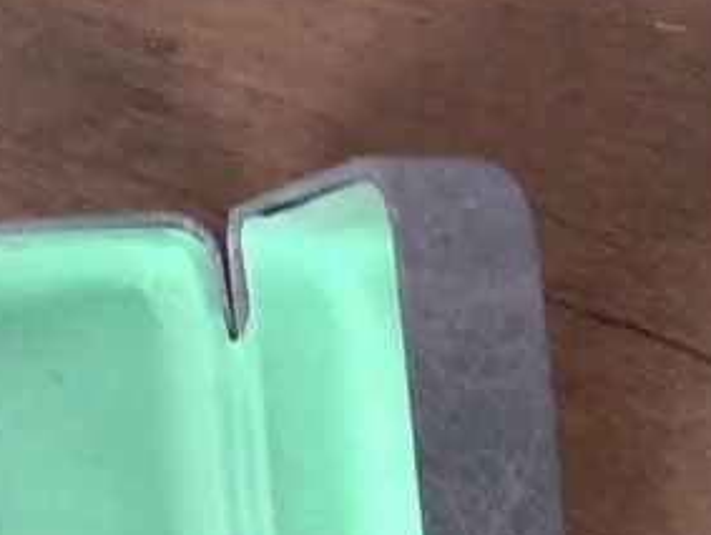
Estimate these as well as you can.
Give me the depth of the spot at pixel (413, 43). Use centimetres.
15.7cm

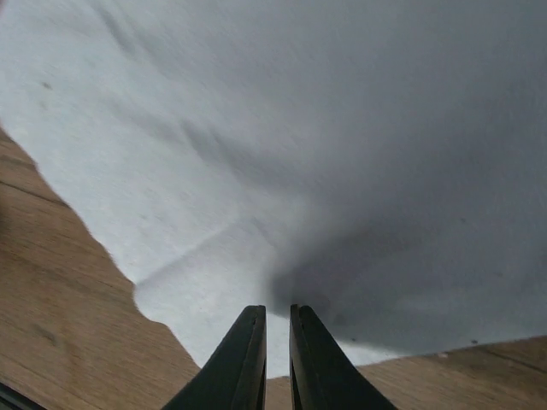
Give me the depth of the spot at pixel (231, 254). Use centimetres.
9.8cm

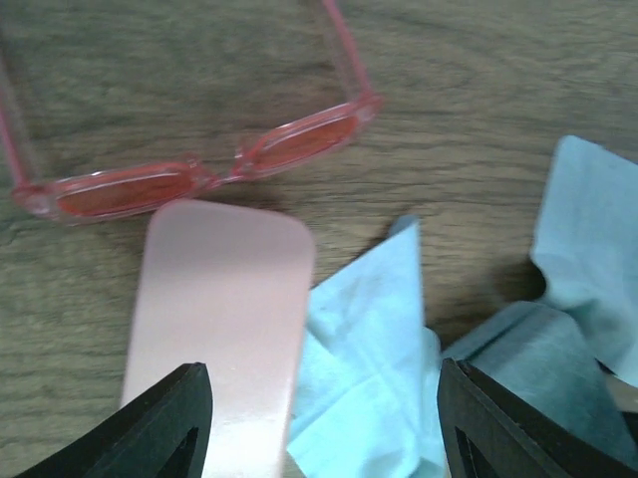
Give me the depth of the spot at pixel (347, 456). Use centimetres.
20.3cm

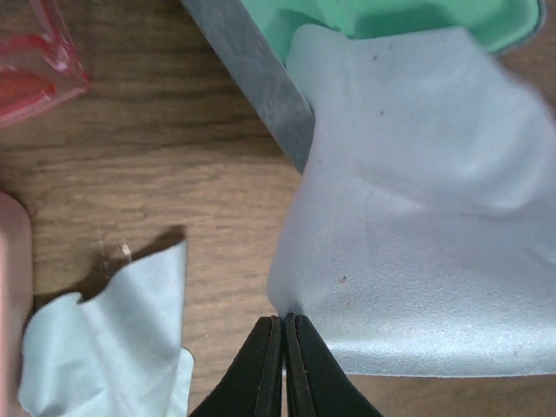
Give me the depth of the spot at pixel (410, 201). Use centimetres.
11.6cm

